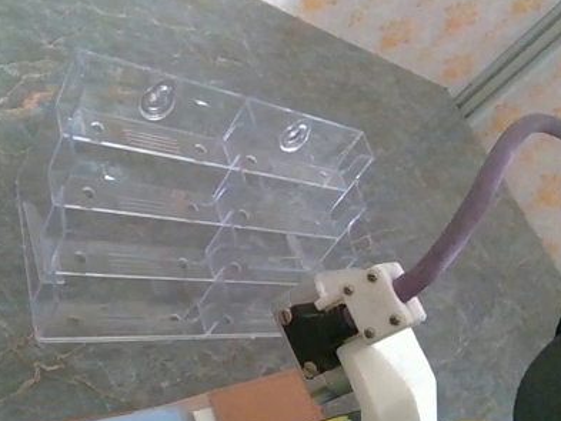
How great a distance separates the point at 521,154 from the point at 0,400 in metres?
0.81

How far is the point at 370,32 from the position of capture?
30.58 inches

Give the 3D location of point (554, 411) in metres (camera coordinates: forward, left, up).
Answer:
(0.108, -0.052, -0.038)

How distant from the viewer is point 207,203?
1.049 ft

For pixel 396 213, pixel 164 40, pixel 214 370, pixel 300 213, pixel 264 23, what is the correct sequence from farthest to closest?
pixel 264 23, pixel 396 213, pixel 164 40, pixel 300 213, pixel 214 370

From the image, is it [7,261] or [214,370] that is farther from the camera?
[214,370]

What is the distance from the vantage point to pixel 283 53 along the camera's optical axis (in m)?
0.62

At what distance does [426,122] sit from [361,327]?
0.63m

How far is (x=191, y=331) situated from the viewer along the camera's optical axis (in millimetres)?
322

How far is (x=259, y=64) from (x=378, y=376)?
45.4 centimetres

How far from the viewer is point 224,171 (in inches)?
12.77

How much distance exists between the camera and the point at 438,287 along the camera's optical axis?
0.53 metres

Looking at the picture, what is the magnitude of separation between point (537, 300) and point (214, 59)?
1.430ft

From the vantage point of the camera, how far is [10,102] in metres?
0.34

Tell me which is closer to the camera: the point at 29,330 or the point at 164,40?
the point at 29,330

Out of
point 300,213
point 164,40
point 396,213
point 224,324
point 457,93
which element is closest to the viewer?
point 224,324

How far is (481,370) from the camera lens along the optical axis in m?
0.48

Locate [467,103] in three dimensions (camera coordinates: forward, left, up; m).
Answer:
(0.918, -0.293, 0.167)

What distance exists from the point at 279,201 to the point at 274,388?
0.378ft

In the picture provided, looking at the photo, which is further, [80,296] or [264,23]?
[264,23]

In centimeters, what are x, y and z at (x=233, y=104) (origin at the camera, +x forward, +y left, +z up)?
(31.8, 2.7, 5.9)

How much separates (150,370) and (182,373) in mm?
19

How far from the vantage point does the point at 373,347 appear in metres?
0.17
